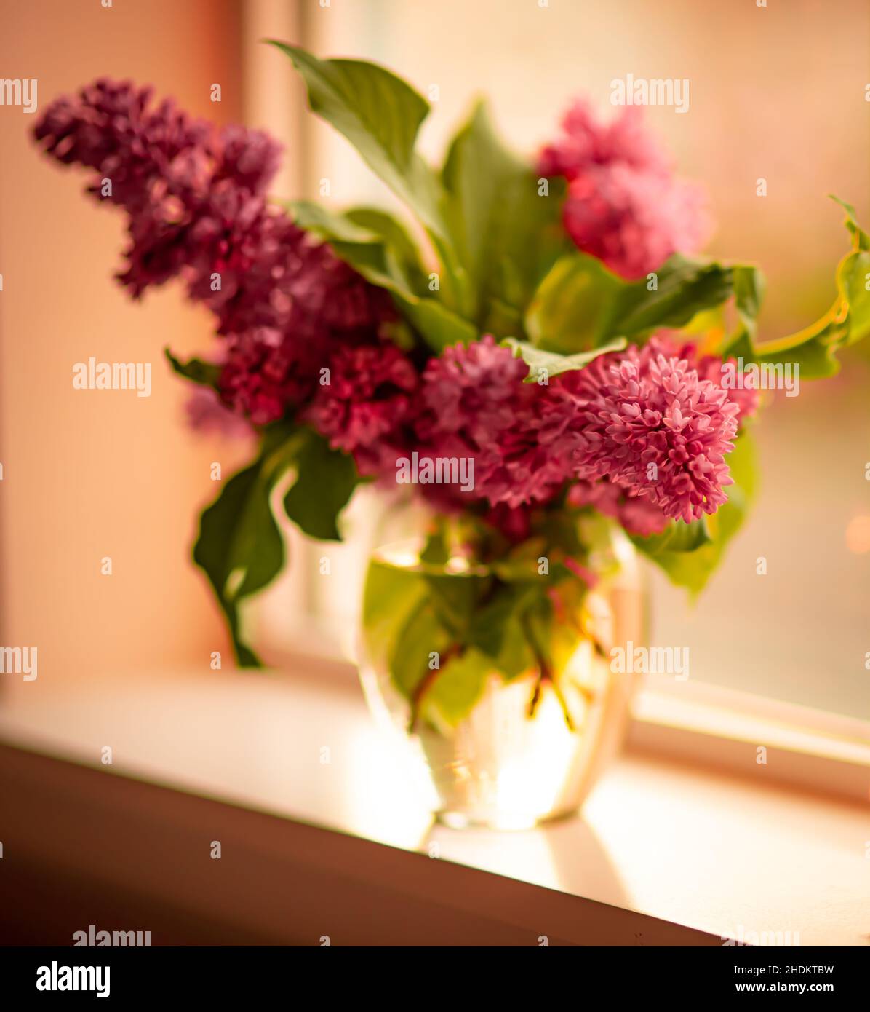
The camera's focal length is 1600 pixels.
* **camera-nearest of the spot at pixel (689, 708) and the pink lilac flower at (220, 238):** The pink lilac flower at (220, 238)
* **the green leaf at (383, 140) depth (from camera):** 71 cm
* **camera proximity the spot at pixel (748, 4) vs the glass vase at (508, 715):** The glass vase at (508, 715)
